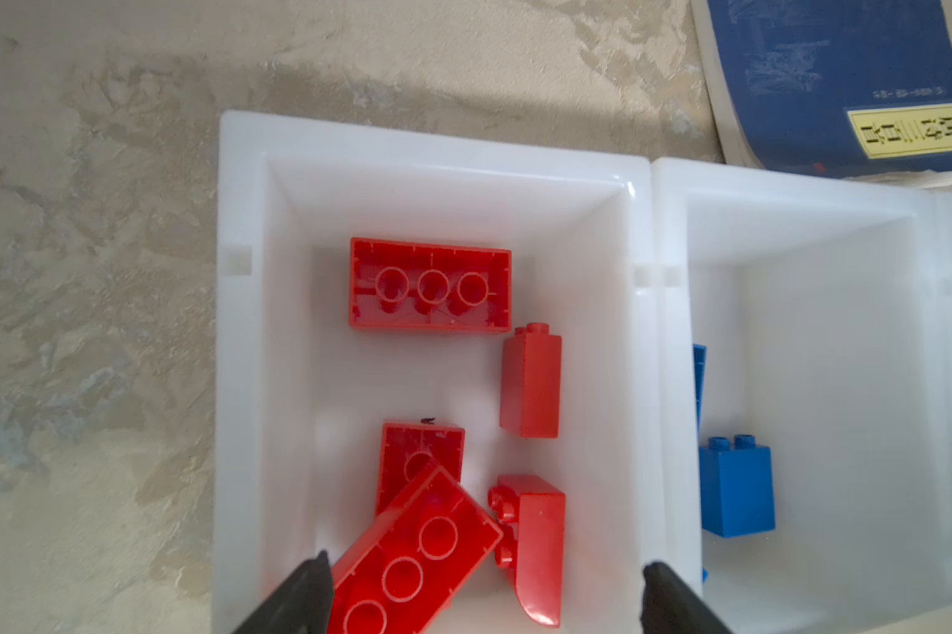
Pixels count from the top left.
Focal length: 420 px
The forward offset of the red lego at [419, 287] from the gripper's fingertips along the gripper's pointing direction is 9.6 cm.
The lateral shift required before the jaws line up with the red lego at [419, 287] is 2.5 cm to the left.
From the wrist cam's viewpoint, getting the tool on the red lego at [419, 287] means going up.
